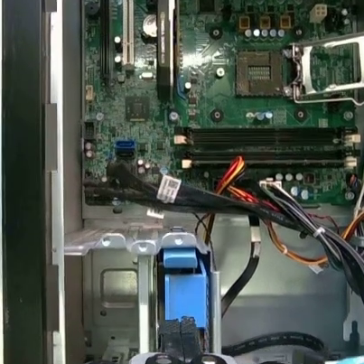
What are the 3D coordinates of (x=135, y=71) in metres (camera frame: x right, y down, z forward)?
(-0.042, -0.099, 0.322)

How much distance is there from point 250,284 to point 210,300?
0.525 feet

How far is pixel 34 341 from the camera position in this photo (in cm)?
15.6

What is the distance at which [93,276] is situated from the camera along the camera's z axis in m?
0.323

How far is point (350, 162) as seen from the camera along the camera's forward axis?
0.313m

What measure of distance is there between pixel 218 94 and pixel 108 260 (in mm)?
181

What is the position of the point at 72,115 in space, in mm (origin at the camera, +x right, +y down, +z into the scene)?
(-89, -54, 288)

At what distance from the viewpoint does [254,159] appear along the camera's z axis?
318 millimetres

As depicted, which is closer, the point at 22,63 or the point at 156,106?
the point at 22,63

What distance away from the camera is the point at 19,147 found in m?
0.159

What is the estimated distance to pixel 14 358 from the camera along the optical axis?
155 mm

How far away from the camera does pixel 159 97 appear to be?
28.7 centimetres

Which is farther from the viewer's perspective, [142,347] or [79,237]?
[79,237]

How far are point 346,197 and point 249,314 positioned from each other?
13.9 cm

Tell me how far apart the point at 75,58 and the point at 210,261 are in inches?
8.20

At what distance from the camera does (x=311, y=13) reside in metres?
0.330
